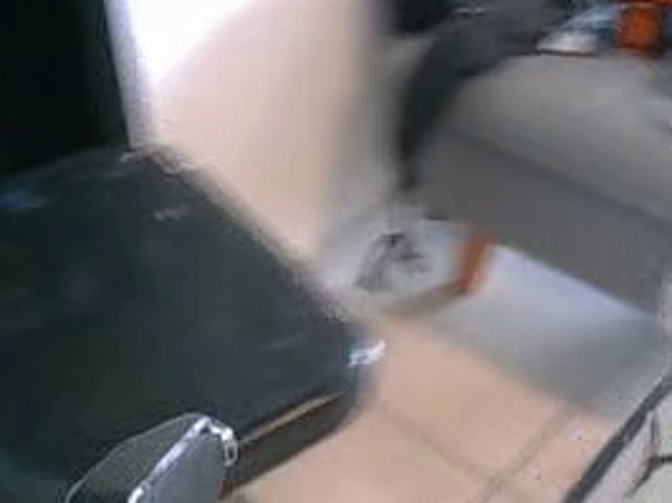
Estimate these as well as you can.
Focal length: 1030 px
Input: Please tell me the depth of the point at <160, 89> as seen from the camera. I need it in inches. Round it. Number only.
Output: 39
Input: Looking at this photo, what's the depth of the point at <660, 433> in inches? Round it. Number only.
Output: 18
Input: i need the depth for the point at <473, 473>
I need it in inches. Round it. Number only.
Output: 43
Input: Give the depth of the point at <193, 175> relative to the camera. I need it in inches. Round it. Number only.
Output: 35
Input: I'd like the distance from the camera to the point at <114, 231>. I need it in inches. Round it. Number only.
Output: 34
